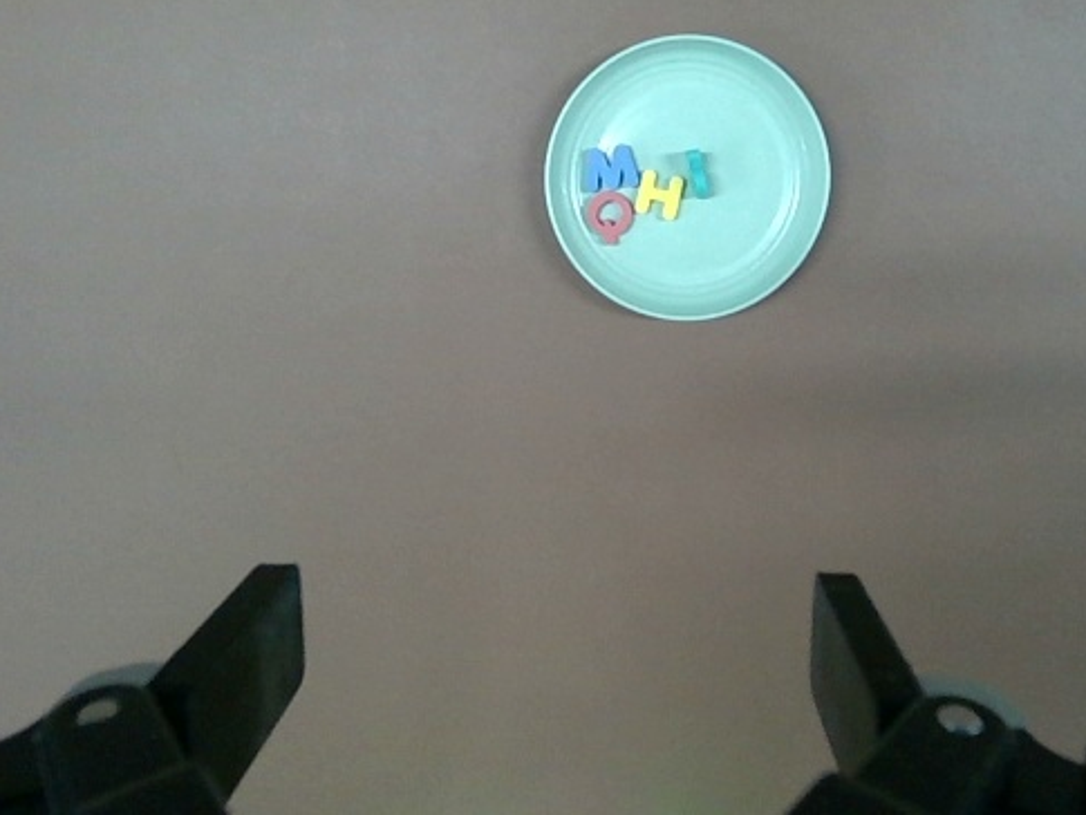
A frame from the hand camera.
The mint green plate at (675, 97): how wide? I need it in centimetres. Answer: 20.1cm.
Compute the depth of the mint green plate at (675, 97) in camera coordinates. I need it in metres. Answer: 0.623m.
